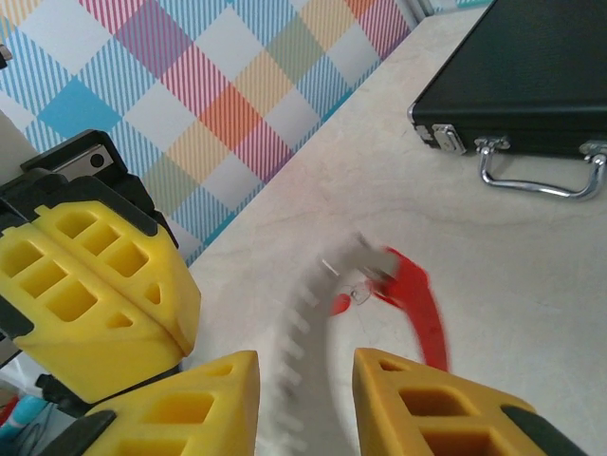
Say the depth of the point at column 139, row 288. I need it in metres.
0.108 metres
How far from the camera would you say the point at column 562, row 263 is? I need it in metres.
0.277 metres
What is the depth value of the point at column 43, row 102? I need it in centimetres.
57.4 centimetres
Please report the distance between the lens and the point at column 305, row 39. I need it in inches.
27.3 inches
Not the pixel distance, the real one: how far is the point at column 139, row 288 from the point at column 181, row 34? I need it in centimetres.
62.7 centimetres
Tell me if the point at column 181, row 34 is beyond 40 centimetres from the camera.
yes
